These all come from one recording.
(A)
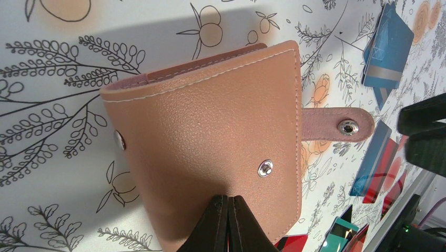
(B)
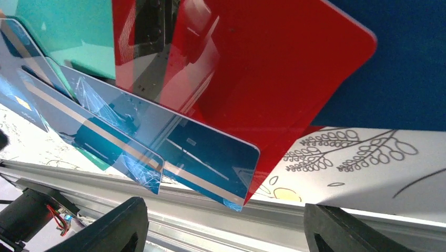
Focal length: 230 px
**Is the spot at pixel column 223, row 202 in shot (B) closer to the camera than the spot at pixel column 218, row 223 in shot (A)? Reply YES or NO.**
NO

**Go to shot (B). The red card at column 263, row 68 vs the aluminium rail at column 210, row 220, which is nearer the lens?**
the red card

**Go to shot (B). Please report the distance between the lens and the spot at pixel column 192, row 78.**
62 mm

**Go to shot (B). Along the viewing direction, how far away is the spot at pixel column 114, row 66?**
74 mm

